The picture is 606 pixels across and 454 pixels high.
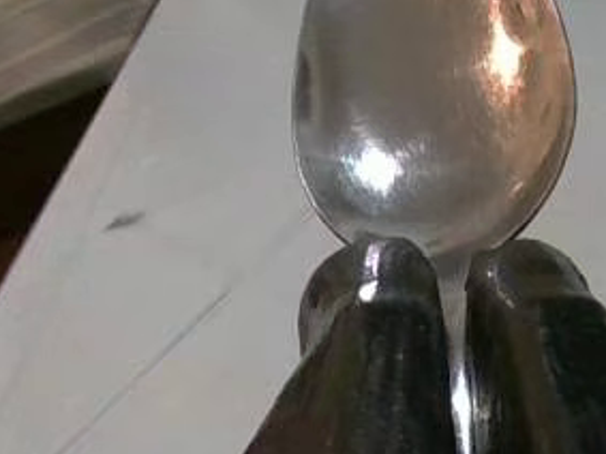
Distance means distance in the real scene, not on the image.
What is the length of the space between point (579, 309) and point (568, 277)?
0.01 m

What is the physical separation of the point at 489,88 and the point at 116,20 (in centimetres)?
47.4

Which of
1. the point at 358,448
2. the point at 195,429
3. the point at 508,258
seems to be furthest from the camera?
the point at 195,429

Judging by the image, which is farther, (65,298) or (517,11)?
(65,298)

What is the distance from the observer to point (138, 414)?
0.20 m

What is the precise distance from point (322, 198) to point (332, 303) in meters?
0.04

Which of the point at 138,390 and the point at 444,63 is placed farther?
the point at 138,390

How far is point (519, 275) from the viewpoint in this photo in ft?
0.28

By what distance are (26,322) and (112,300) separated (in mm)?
31

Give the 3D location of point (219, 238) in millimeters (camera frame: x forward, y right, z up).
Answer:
(259, -24, -3)

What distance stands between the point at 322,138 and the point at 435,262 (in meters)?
0.03

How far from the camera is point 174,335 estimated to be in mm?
225

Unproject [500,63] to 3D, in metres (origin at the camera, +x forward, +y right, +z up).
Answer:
(0.115, 0.027, 0.022)

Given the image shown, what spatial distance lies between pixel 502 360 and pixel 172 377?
0.15m

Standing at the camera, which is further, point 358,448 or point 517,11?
point 517,11

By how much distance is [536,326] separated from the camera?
0.07m

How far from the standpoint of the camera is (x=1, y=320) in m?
0.27

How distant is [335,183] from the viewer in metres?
0.12

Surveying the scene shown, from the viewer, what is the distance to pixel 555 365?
0.221ft

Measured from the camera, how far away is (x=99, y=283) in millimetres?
266

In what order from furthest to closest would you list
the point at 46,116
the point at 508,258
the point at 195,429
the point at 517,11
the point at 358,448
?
the point at 46,116 > the point at 195,429 > the point at 517,11 > the point at 508,258 > the point at 358,448

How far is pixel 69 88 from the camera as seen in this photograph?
512 millimetres

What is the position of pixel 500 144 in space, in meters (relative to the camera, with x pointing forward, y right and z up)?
(0.113, 0.026, 0.011)
